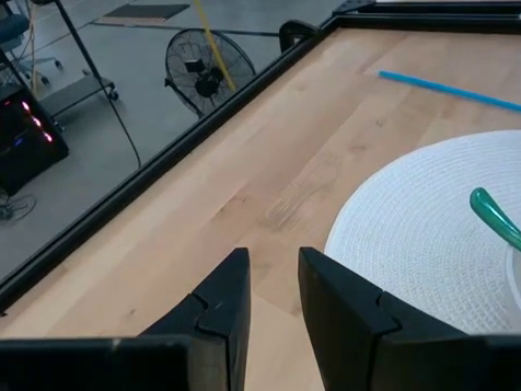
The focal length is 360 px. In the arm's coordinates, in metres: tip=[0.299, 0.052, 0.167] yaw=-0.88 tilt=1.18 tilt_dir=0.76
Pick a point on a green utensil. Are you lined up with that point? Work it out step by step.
Green utensil: at (487, 209)
Spot straight below the gripper: below the image
Offset right in the image: about 0.121 m
Offset up in the image: about 0.074 m
Image right, in the arm's axes = (cos(yaw), sin(yaw)) = (cos(-0.88), sin(-0.88)) = (0.637, -0.771)
Image up, in the arm's axes = (-sin(yaw), cos(yaw)) = (0.771, 0.637)
Move = offset right * image right + offset up * image up = 0.121 * (0.637, -0.771) + 0.074 * (0.771, 0.637) = (0.134, -0.046) m
Target = tip + move = (0.299, 0.052) + (0.134, -0.046) = (0.433, 0.006) m
Distance to move = sqrt(0.134^2 + (-0.046)^2) = 0.142 m
Lined up (within 0.02 m)? 0.142 >= 0.02, so no
